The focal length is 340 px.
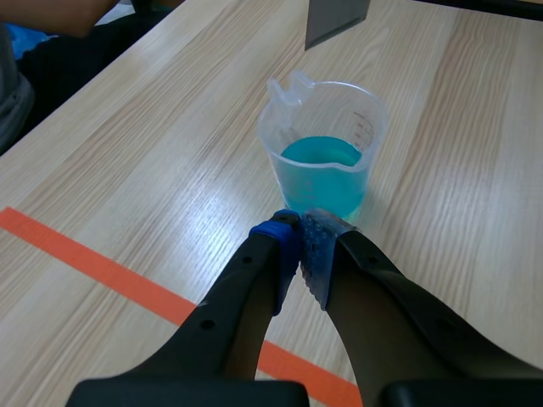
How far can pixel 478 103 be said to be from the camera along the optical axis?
0.368m

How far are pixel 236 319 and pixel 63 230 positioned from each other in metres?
0.305

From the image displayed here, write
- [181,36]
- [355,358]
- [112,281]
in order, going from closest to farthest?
[355,358] → [112,281] → [181,36]

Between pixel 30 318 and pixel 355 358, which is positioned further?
pixel 30 318

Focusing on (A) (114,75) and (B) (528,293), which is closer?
(B) (528,293)

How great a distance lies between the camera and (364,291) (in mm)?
81

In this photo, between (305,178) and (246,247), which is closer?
(246,247)

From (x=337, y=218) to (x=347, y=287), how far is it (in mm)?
26

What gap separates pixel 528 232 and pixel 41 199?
0.447 meters

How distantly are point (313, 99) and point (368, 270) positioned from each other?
0.227 metres

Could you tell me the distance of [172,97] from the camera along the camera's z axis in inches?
15.74

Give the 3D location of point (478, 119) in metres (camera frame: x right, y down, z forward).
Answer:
(0.220, -0.098, 0.356)

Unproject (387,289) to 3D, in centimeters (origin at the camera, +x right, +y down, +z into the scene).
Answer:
(2.5, 1.7, 7.3)

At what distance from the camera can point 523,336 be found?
9.34 inches

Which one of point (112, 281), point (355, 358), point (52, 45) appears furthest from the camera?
point (52, 45)

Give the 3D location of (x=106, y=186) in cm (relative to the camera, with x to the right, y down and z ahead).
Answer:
(-16.7, -2.3, 33.0)

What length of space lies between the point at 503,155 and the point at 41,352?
0.440 metres

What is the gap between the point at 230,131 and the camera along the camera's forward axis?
0.364 meters

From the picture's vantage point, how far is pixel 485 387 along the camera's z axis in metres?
0.042

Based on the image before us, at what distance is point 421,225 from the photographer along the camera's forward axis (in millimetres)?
289

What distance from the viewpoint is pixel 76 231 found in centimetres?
30.3

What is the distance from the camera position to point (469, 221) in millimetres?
289

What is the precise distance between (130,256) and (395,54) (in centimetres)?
39.2
